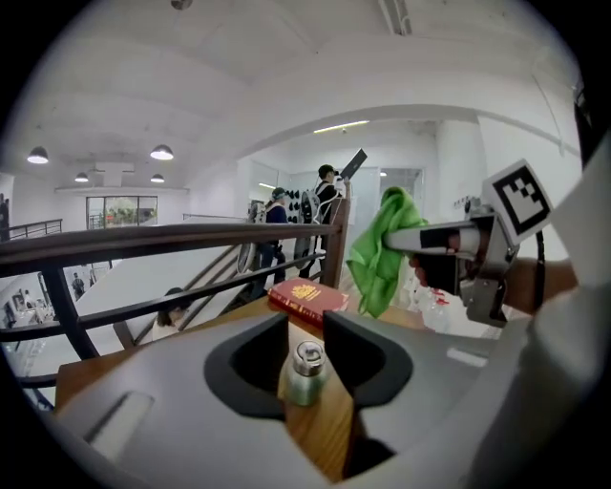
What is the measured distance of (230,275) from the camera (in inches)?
73.58

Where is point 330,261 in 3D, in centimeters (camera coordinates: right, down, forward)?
(20.8, 16.7, 128.8)

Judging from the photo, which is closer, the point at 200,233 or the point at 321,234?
the point at 200,233

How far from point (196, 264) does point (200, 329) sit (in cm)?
162.8

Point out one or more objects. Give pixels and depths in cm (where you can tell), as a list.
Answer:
- railing (336, 239): 129.4 cm
- bottle (306, 378)

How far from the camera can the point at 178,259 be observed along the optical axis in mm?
1345

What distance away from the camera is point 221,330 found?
70 millimetres

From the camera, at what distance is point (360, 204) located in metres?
2.953

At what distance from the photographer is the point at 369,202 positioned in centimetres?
283.9

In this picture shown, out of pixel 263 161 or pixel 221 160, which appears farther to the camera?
pixel 263 161

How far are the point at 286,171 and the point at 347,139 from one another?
5.729ft

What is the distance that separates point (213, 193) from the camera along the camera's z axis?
2.995 m

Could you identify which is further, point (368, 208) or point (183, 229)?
point (368, 208)

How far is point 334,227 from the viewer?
47.04 inches

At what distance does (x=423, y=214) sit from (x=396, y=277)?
3.052 metres

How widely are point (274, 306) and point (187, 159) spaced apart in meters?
5.363

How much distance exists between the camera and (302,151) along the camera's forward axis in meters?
3.339

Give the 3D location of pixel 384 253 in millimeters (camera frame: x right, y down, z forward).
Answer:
(97, 14, 169)
